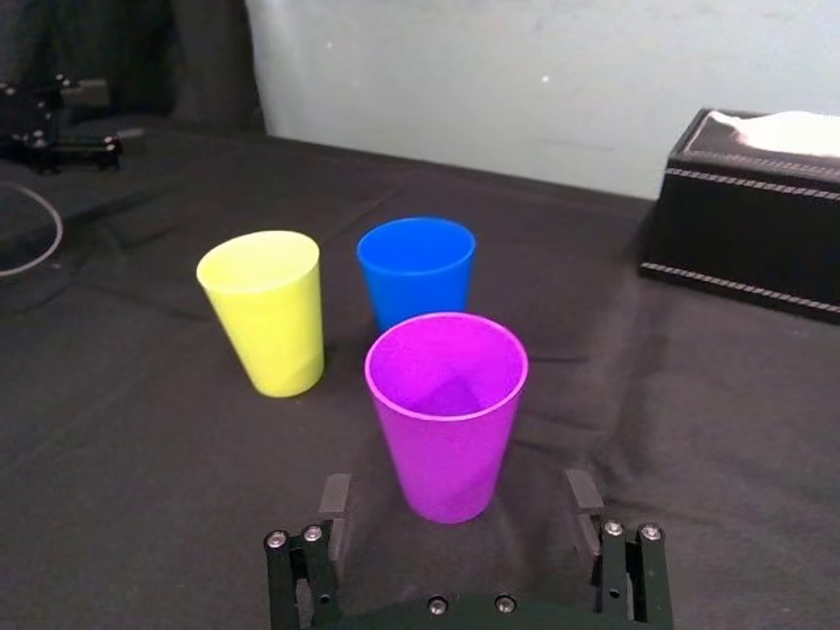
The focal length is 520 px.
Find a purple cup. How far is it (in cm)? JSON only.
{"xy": [444, 373], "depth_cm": 24.5}
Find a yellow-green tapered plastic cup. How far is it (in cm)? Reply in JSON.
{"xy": [276, 289], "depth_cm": 25.1}
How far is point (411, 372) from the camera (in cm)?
23.8
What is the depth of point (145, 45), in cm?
81.9
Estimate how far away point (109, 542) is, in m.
0.238
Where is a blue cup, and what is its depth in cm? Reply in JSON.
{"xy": [415, 261], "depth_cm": 32.3}
